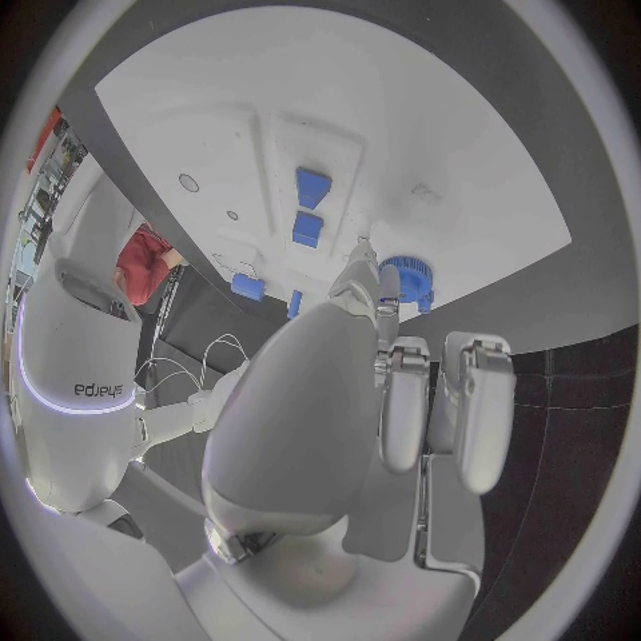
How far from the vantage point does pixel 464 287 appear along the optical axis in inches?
6.40

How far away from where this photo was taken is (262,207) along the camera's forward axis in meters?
0.142

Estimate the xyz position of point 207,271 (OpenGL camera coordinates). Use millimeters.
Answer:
(-308, 104, -407)

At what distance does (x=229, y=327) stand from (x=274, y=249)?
3.817ft

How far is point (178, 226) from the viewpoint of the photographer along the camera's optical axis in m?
0.217

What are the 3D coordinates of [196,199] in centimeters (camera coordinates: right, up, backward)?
(-13.4, 10.2, -14.4)

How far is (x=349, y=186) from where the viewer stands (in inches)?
4.15

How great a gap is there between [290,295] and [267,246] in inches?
4.29

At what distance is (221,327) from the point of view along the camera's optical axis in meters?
1.185

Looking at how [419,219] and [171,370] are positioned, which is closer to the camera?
[419,219]

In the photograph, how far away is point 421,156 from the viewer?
7.8 cm

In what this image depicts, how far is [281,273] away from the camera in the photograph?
10.89 inches

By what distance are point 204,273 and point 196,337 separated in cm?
99.8

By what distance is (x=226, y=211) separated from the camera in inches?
6.15

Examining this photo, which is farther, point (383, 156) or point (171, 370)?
point (171, 370)

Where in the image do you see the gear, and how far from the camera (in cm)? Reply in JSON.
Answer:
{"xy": [405, 281], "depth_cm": 16.6}

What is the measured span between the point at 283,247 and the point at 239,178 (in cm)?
9.5
